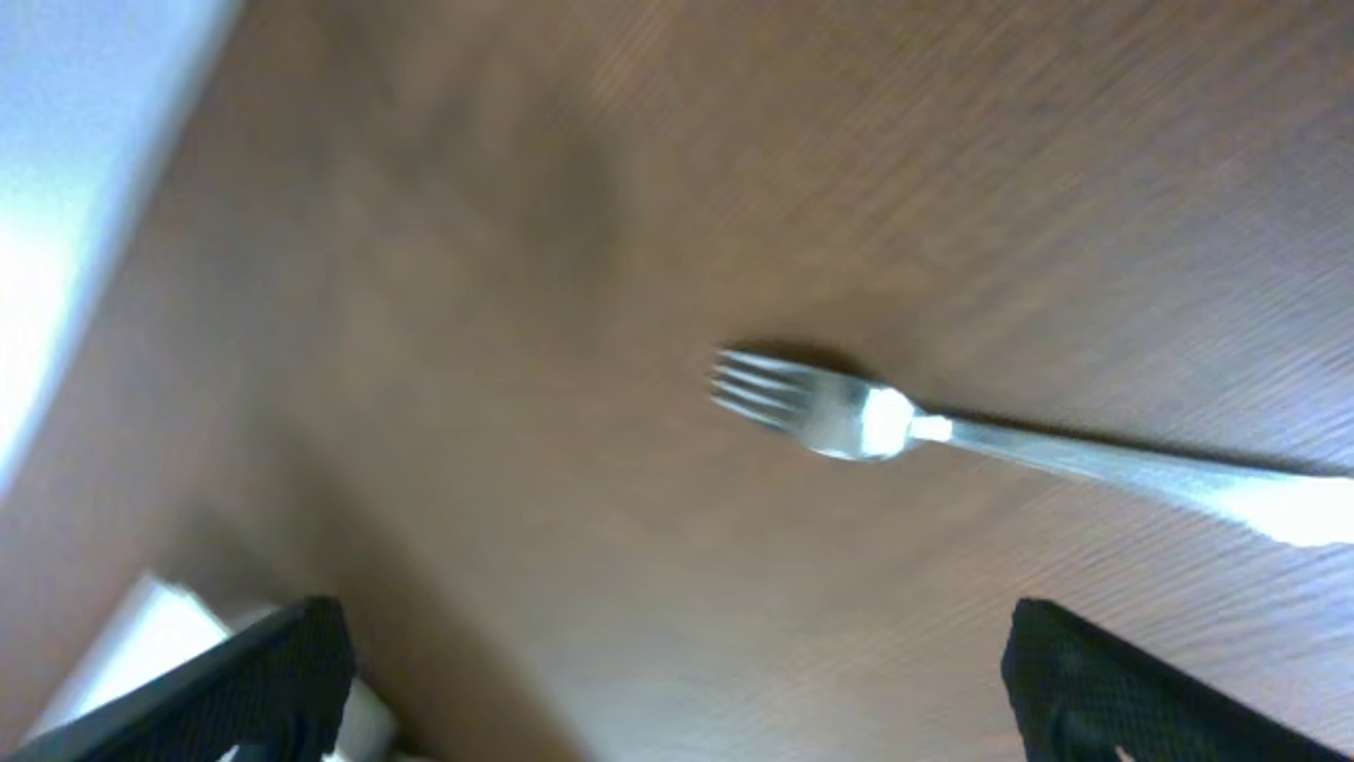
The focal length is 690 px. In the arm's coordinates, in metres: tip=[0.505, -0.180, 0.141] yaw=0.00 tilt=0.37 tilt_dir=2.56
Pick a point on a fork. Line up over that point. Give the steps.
Fork: at (849, 415)
Where the gripper would land: (807, 392)
Offset right in the picture ≈ 0.014 m
Offset up in the picture ≈ -0.006 m
Picture right, in the arm's axes = (cos(yaw), sin(yaw)) = (cos(0.00), sin(0.00)) = (1.000, 0.000)
Picture up, in the arm's axes = (-sin(yaw), cos(yaw)) = (0.000, 1.000)
Move = offset right * picture right + offset up * picture up = 0.014 * (1.000, 0.000) + (-0.006) * (0.000, 1.000) = (0.014, -0.006) m
Goal = tip + move = (0.505, -0.180) + (0.014, -0.006) = (0.519, -0.186) m
Distance to move = sqrt(0.014^2 + (-0.006)^2) = 0.015 m
Lined up before the move (within 0.02 m)? 0.015 < 0.02, so yes
